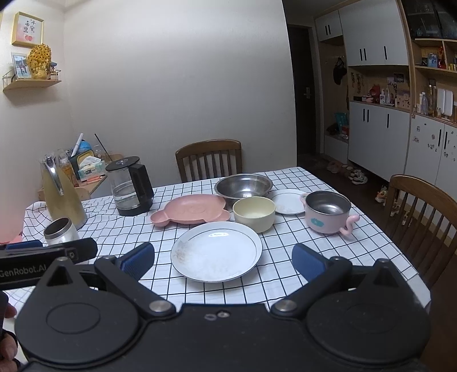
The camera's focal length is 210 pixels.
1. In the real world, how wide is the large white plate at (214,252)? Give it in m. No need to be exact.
0.20 m
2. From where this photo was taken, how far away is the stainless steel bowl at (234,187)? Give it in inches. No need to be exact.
29 in
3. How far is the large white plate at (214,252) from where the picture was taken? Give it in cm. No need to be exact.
48 cm
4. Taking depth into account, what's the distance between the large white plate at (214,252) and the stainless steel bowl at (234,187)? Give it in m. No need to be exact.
0.30 m
